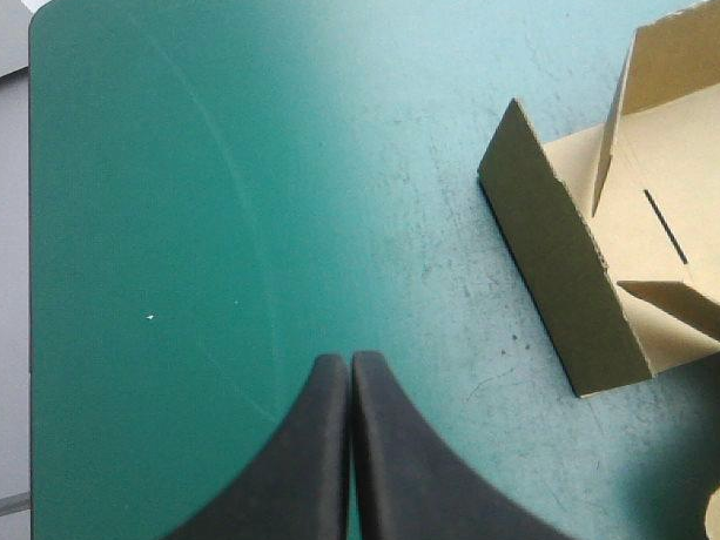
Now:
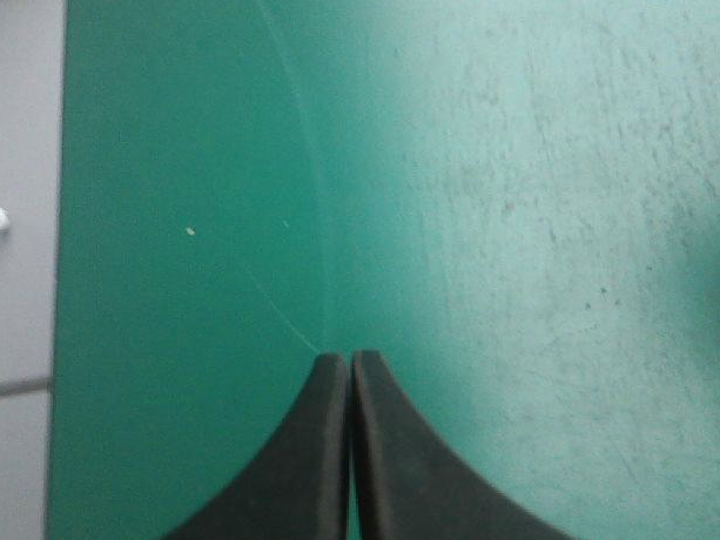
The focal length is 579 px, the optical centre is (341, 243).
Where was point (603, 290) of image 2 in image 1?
[514, 337]
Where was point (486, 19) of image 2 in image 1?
[394, 111]
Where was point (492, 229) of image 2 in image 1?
[415, 291]
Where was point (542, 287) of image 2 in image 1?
[462, 338]
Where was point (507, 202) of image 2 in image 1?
[426, 266]
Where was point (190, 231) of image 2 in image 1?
[150, 319]
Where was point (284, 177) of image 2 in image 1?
[231, 262]
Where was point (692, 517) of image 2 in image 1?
[615, 536]
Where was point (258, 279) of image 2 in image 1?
[213, 357]
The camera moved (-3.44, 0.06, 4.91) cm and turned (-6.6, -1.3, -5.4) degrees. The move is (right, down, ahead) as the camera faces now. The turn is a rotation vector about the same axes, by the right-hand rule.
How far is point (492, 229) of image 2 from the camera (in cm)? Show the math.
In image 1: (415, 291)
Lens distortion: small
With the camera's turn undone = (415, 291) rotated by (6.6, 1.3, 5.4) degrees = (426, 232)
Parallax in x = 426 − 492 = -66 px
Pixels from centre = 426 − 341 = 85 px
Depth = (focal length × move right − pixels from centre × move ahead) / parallax = (579 × (-3.44) − 85 × 4.91) / (-66) = (-1991.76 − 417.35) / (-66) = -2409.11 / (-66) = 36.5 cm
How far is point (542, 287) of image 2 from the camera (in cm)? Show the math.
In image 1: (462, 338)
Lens distortion: small
With the camera's turn undone = (462, 338) rotated by (6.6, 1.3, 5.4) degrees = (468, 282)
Parallax in x = 468 − 542 = -74 px
Pixels from centre = 468 − 341 = 127 px
Depth = (focal length × move right − pixels from centre × move ahead) / parallax = (579 × (-3.44) − 127 × 4.91) / (-74) = (-1991.76 − 623.57) / (-74) = -2615.33 / (-74) = 35.3 cm
